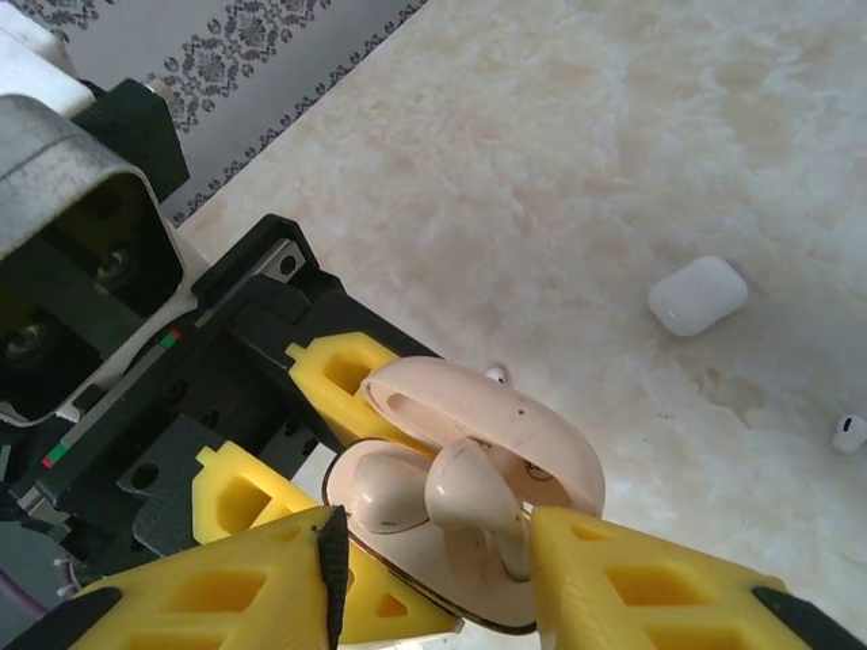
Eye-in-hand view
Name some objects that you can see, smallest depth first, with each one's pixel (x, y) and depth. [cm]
white earbud: [463, 489]; 9.7 cm
white earbud: [388, 490]; 10.8 cm
white earbud: [851, 432]; 30.8 cm
white earbud: [499, 373]; 40.1 cm

